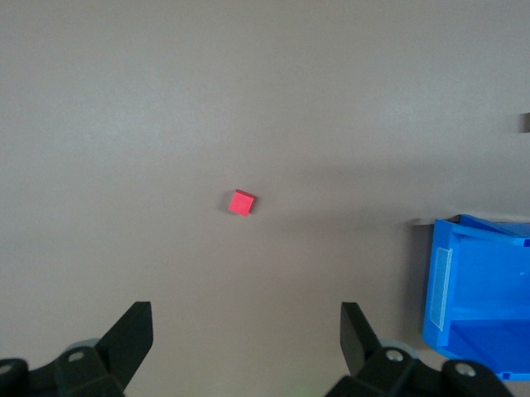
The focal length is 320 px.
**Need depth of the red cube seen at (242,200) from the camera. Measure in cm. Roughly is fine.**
57 centimetres.

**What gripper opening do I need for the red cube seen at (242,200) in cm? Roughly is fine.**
4 centimetres.

